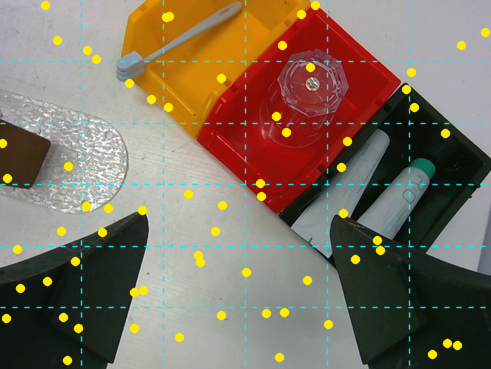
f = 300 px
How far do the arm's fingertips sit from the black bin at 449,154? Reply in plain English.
The gap is 28.4 centimeters.

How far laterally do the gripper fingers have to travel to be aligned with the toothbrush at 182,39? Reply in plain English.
Roughly 6.7 centimeters left.

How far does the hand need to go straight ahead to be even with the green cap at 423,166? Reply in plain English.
It's 15.1 centimeters.

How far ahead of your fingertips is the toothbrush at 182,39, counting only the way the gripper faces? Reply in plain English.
The toothbrush at 182,39: 26.0 centimeters.

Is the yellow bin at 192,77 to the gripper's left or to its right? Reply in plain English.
I'd say left.

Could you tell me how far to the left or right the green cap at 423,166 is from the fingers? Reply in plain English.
Estimate: 20.5 centimeters right.

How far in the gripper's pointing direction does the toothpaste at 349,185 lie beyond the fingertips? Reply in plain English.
Something like 11.9 centimeters.

